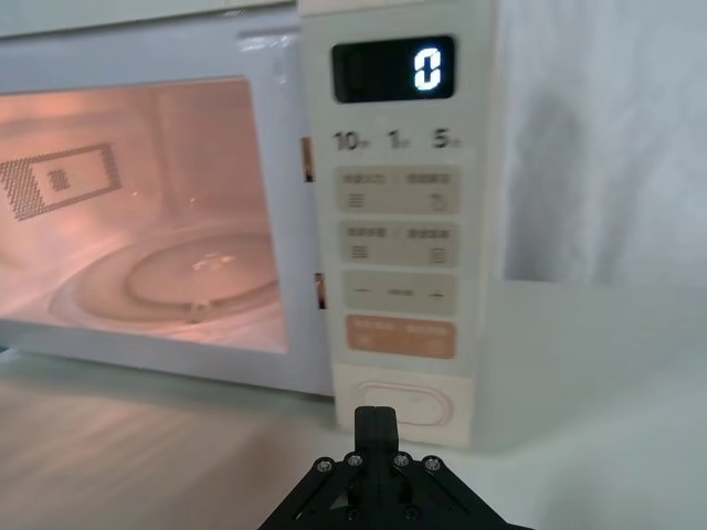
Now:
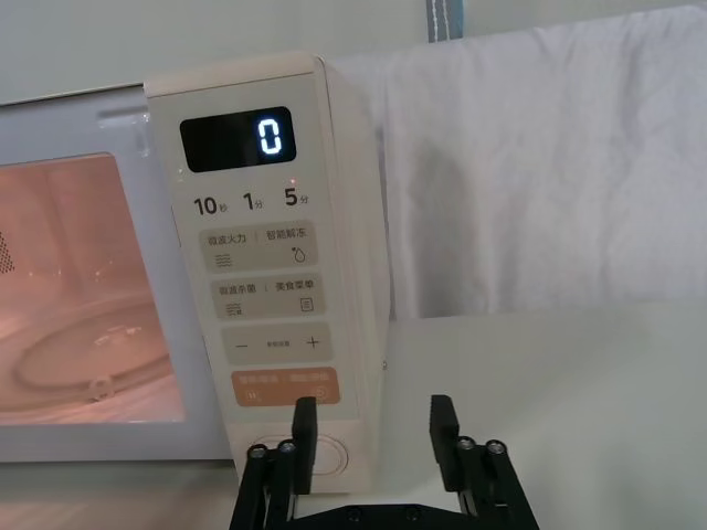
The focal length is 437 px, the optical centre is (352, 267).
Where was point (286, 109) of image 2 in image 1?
[451, 40]
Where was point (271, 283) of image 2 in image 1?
[403, 229]
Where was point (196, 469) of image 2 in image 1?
[289, 399]
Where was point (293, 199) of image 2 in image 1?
[442, 141]
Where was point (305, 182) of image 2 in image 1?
[459, 124]
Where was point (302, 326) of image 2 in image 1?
[428, 277]
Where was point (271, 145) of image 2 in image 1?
[426, 79]
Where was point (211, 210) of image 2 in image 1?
[351, 145]
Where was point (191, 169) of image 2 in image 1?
[337, 99]
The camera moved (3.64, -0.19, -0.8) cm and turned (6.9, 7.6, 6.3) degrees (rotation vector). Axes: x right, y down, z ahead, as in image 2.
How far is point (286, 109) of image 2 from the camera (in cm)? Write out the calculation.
Same point in image 1: (451, 40)
Lens distortion: small
With the camera's turn undone = (451, 40) rotated by (-6.9, -7.6, -6.3) degrees = (367, 101)
Shift in x = 367 - 286 = 81 px
Pixels from centre = 367 - 352 = 15 px
Depth = (focal length × move right - pixels from centre × move ahead) / shift = (437 × 3.64 - 15 × (-0.8)) / 81 = (1590.68 - (-12)) / 81 = 1602.68 / 81 = 19.8 cm
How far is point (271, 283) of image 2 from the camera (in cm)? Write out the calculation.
Same point in image 1: (403, 229)
Lens distortion: small
With the camera's turn undone = (403, 229) rotated by (-6.9, -7.6, -6.3) degrees = (343, 280)
Shift in x = 343 - 271 = 72 px
Pixels from centre = 343 - 352 = -9 px
Depth = (focal length × move right - pixels from centre × move ahead) / shift = (437 × 3.64 - (-9) × (-0.8)) / 72 = (1590.68 - 7.2) / 72 = 1583.48 / 72 = 22.0 cm
